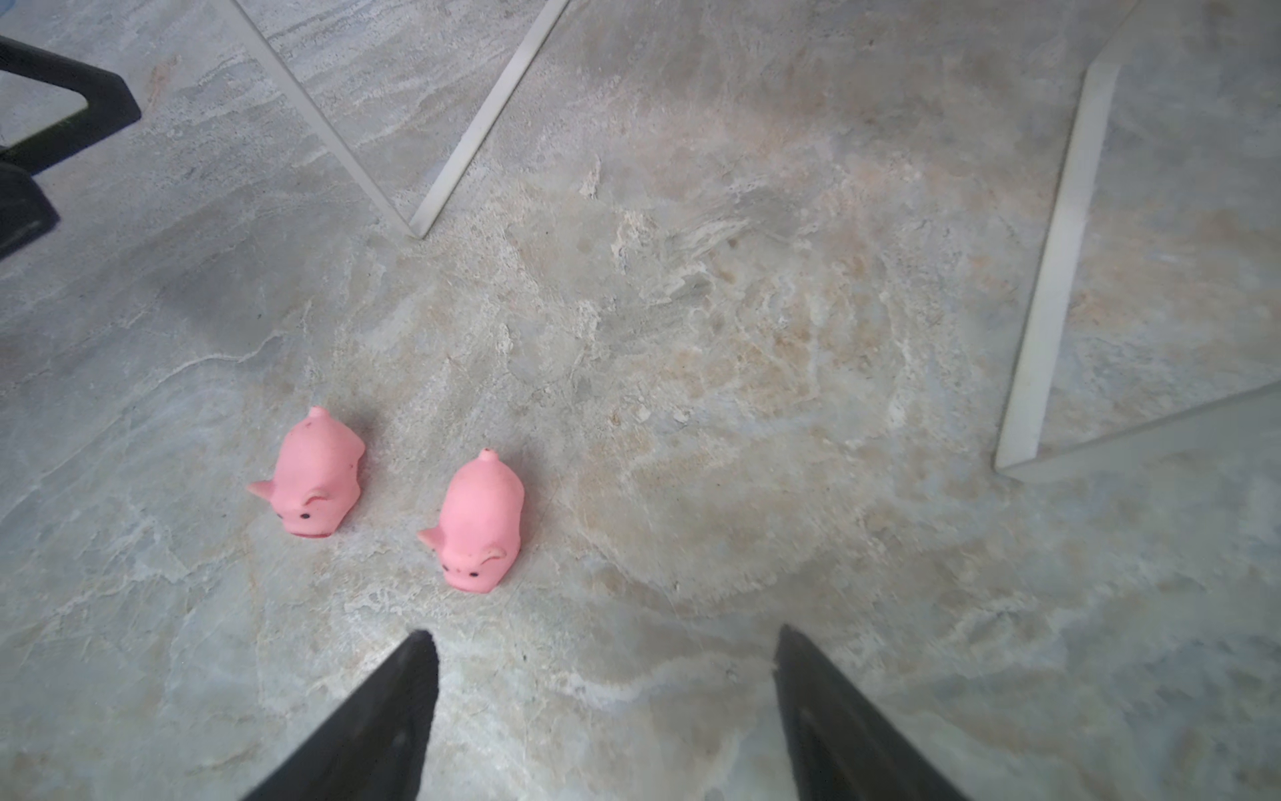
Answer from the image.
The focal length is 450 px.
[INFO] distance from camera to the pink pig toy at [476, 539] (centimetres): 16.3
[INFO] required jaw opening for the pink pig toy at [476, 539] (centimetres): 3.3
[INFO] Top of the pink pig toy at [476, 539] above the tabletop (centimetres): 2.6
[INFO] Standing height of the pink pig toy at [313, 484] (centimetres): 2.6
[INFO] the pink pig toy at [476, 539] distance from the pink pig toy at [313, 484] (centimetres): 7.2
